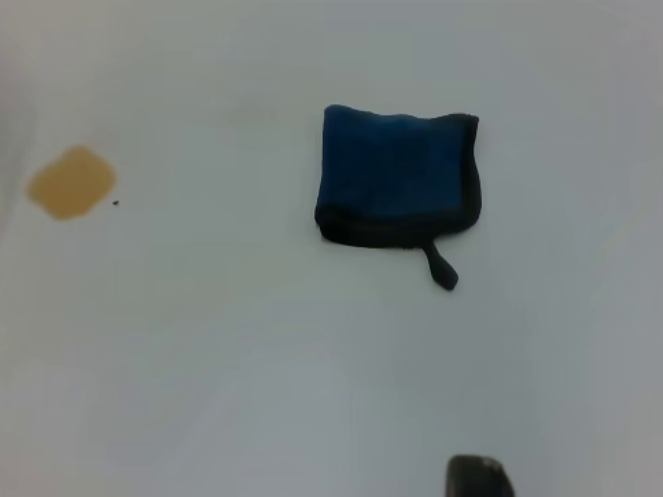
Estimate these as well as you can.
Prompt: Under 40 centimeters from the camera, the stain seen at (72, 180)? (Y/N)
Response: N.

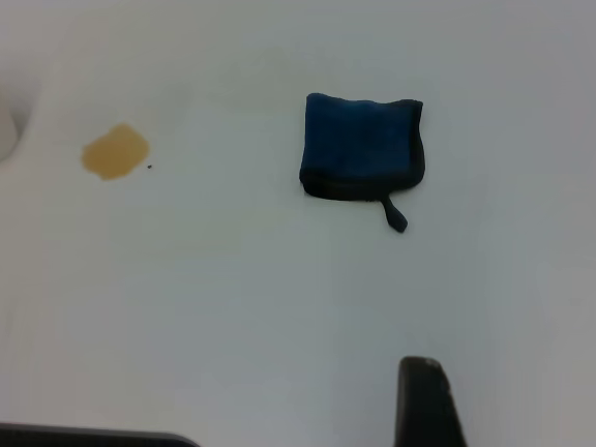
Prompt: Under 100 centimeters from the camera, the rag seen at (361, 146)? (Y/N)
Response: Y.

